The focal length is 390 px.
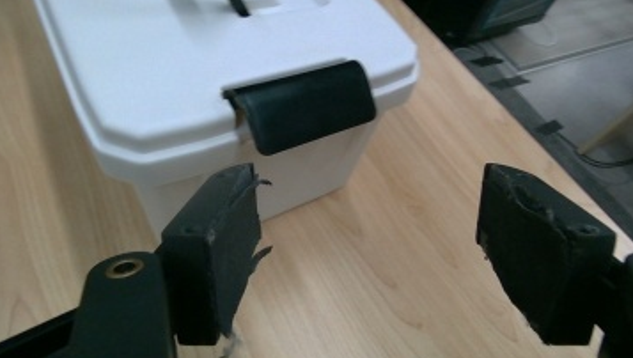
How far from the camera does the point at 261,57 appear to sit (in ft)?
0.618

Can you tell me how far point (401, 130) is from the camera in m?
0.383

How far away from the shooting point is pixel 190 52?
18.1cm

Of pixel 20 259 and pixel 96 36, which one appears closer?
pixel 96 36

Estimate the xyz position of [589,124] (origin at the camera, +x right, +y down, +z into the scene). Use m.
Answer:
(1.087, -0.215, 1.460)

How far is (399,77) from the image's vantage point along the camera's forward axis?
213 millimetres

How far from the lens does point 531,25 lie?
1805 mm

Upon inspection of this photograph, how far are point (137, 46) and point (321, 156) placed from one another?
0.121 metres

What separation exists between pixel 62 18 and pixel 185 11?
0.175 ft

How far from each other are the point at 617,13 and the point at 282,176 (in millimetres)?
2775

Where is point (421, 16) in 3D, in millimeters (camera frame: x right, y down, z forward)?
(431, -667, 1541)

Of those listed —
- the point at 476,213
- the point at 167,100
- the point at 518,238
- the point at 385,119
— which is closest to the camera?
the point at 518,238

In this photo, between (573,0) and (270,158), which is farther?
(573,0)

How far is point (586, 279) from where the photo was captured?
65 millimetres

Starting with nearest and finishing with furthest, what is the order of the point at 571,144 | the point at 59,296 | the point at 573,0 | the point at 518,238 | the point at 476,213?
the point at 518,238 < the point at 59,296 < the point at 476,213 < the point at 571,144 < the point at 573,0

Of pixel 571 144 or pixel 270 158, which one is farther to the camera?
pixel 571 144

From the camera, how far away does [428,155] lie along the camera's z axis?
37.0 cm

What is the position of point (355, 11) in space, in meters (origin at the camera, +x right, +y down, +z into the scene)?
(0.024, -0.100, 0.226)

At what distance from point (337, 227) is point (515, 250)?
0.762 feet

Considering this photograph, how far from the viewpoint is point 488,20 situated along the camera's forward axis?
147.1 centimetres

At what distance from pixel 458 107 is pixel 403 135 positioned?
0.089 meters

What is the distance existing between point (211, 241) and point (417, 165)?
0.316m

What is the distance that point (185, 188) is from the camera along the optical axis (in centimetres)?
19.4
